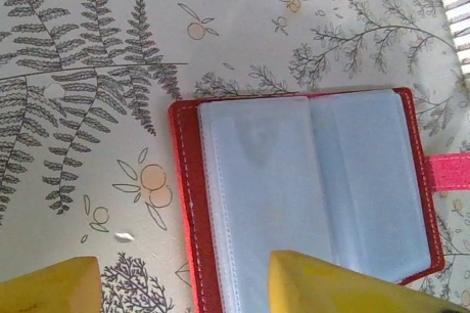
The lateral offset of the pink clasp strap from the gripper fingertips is 15.9 cm right.
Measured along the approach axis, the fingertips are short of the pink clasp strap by 11.9 cm.
